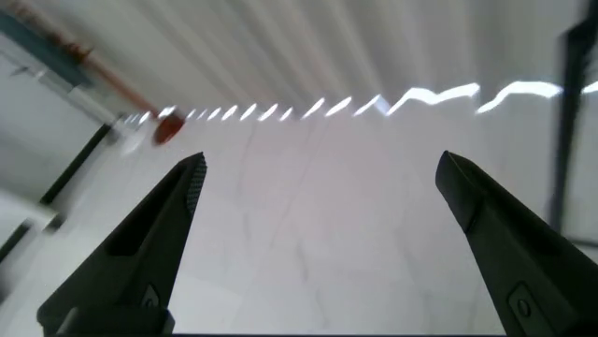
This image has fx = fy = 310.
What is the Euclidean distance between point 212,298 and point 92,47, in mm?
1915 mm

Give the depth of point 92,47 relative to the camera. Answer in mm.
2078 mm

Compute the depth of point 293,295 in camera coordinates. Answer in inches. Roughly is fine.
45 in

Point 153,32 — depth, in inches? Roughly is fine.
67 in

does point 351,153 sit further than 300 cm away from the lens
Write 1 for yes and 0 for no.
0

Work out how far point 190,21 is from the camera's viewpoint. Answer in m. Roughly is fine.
1.49 m

